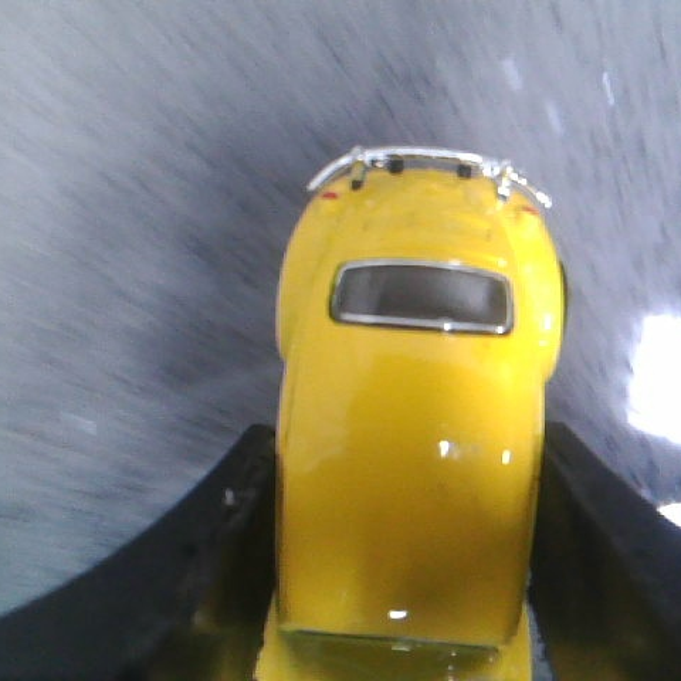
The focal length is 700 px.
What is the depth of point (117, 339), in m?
0.17
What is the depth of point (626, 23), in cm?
15.3
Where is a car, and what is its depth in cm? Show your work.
Pixel: (410, 427)
Endpoints: (280, 410), (544, 426)
Span in pixels = sqrt((544 - 280)^2 + (426 - 410)^2) = 264 px
True span ≈ 3.7 cm
Distance = focal length * true span / span in pixels = 700 * 3.7 / 264 = 9.8 cm
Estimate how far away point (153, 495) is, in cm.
17.1
